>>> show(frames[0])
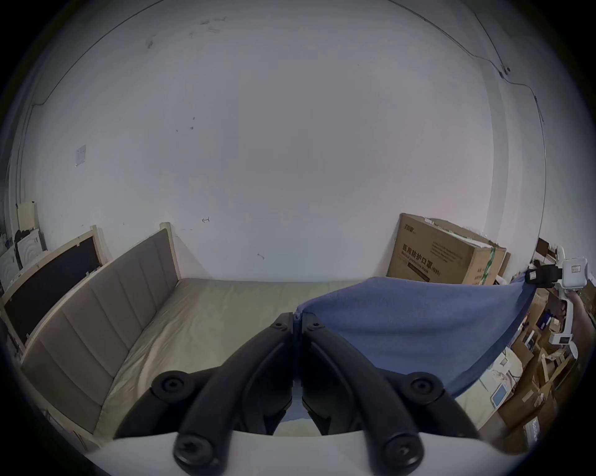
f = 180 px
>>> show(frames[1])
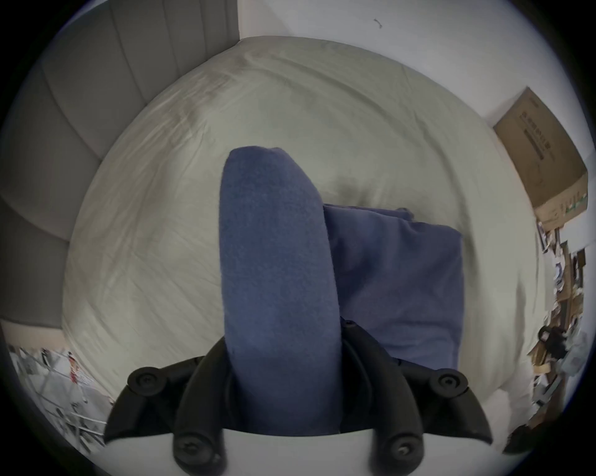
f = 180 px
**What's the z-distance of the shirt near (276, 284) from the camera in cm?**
about 7.0 centimetres

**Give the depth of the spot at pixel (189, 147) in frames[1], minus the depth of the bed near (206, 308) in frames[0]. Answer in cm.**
-62.6 centimetres

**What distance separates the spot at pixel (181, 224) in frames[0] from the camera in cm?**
about 93.0 centimetres

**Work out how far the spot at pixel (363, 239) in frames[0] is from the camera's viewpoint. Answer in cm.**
about 111.0 centimetres

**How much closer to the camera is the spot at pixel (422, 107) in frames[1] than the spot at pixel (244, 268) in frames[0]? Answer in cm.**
81.8 centimetres

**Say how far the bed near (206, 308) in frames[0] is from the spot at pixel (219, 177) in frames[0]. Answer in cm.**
about 71.0 centimetres

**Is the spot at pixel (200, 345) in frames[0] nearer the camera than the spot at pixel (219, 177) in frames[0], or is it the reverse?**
the spot at pixel (200, 345) in frames[0]

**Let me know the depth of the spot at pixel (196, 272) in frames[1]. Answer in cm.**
about 13.7 centimetres

